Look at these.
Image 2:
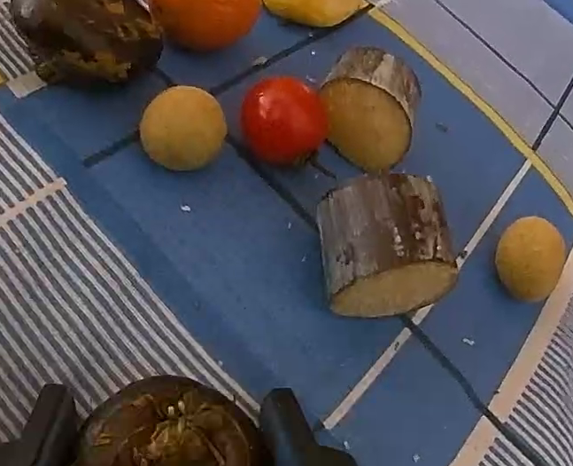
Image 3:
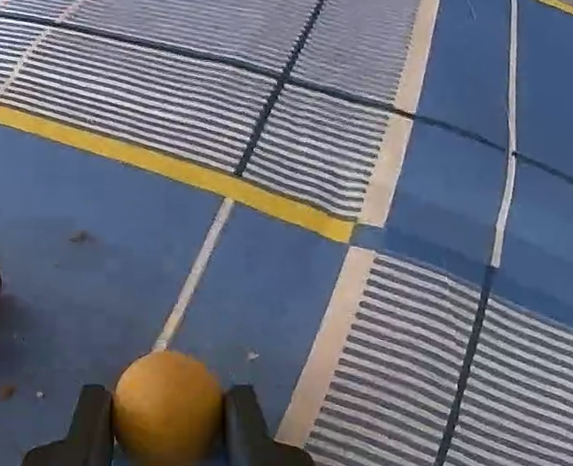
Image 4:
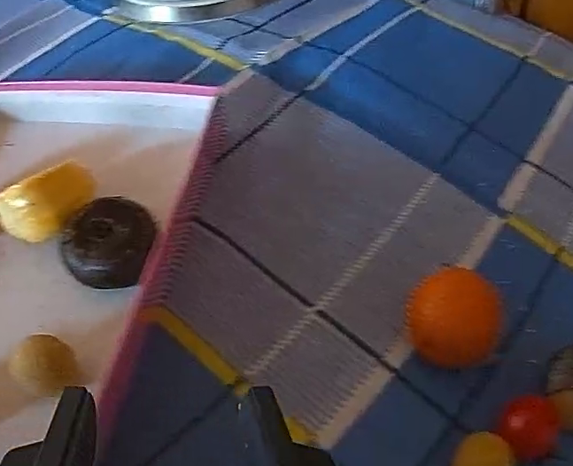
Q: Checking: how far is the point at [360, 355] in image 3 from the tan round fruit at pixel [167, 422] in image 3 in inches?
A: 2.1
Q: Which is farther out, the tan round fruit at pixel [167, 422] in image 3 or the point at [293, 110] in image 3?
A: point at [293, 110] in image 3
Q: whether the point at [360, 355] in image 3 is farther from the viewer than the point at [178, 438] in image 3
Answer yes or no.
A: yes
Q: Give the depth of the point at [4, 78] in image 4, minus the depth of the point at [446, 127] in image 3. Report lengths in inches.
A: 7.5
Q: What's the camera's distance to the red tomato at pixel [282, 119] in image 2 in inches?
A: 6.1
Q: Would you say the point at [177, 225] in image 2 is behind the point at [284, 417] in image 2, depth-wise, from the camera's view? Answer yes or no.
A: yes
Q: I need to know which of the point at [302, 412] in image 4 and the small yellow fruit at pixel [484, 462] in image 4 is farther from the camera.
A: point at [302, 412] in image 4
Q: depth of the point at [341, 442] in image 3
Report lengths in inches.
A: 4.8
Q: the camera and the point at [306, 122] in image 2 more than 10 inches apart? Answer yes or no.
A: no
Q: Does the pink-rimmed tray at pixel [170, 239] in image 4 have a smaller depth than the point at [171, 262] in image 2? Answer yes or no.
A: no
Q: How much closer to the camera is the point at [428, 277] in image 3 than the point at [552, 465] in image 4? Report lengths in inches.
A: 1.8
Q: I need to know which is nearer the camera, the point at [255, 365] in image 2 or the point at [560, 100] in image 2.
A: point at [255, 365] in image 2
